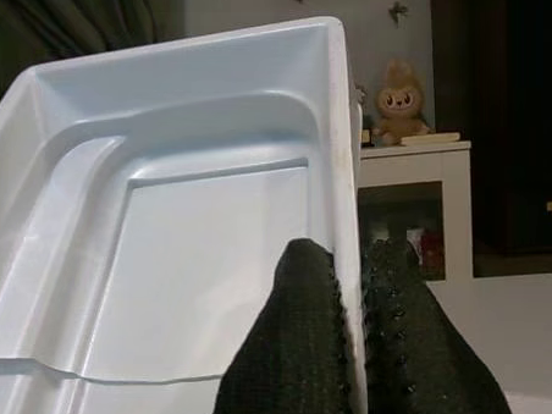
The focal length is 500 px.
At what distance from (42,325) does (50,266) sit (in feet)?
0.052

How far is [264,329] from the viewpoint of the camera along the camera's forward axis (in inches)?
2.67

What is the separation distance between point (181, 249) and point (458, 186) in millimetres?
999

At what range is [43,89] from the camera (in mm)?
153

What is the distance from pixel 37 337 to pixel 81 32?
1.356 metres

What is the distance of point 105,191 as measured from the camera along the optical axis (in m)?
0.155

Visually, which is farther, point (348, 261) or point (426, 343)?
point (348, 261)

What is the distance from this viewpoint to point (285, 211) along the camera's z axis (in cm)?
14.0

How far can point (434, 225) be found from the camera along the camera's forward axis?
3.562 feet

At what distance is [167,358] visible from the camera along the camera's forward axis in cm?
12.3

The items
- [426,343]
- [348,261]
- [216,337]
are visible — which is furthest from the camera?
[216,337]

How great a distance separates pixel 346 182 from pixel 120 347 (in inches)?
2.89

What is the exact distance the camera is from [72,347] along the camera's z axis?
0.129 m

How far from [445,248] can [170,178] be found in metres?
1.004

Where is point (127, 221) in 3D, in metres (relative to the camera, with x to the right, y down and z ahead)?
(-0.044, 0.005, 0.152)

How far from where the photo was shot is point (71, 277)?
0.136 m

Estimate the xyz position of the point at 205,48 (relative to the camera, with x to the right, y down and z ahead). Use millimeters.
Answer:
(-19, -44, 141)

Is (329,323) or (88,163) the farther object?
(88,163)

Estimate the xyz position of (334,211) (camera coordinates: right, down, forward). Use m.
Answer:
(0.011, 0.001, 0.096)

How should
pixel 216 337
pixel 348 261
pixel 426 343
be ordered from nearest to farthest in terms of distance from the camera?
pixel 426 343, pixel 348 261, pixel 216 337

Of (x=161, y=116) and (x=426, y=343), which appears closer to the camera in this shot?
(x=426, y=343)

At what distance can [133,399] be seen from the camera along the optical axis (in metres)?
0.119

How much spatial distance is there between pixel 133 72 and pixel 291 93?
4.7 cm
